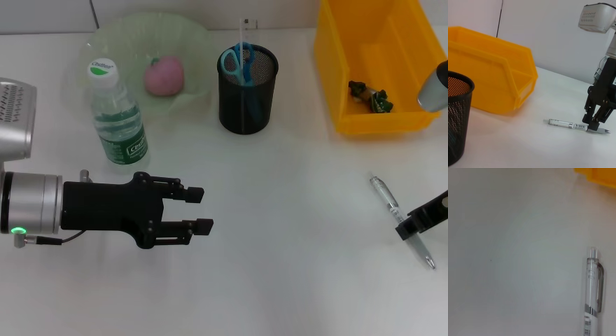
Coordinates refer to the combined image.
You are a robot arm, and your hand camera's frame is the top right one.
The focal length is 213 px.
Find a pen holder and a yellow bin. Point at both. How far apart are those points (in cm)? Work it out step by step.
Pen holder: pixel (454, 116), depth ≈ 25.6 cm
Yellow bin: pixel (487, 76), depth ≈ 38.3 cm
Offset in the image plane ≈ 5.2 cm
Depth offset = 38.3 - 25.6 = 12.7 cm
Distance = √(offset in the image plane² + depth offset²) = √(5.2² + 12.7²) = 13.7 cm
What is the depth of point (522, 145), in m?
0.35
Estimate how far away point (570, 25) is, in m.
0.76
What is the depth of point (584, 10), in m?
0.38
